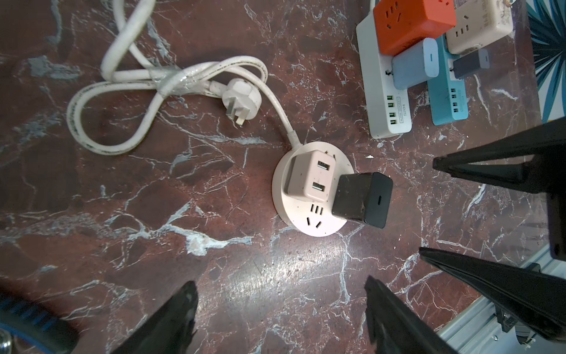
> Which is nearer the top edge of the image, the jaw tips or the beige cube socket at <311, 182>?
The beige cube socket at <311, 182> is closer to the top edge than the jaw tips.
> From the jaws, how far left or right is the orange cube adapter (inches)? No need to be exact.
Compared with the fingertips, the orange cube adapter sits off to the side by 6 in to the right.
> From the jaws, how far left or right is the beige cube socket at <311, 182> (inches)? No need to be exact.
Compared with the fingertips, the beige cube socket at <311, 182> sits off to the side by 1 in to the right.
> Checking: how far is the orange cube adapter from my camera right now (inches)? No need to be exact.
The z-distance from the camera to the orange cube adapter is 9 in.
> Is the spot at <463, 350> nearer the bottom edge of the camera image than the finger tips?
Yes.
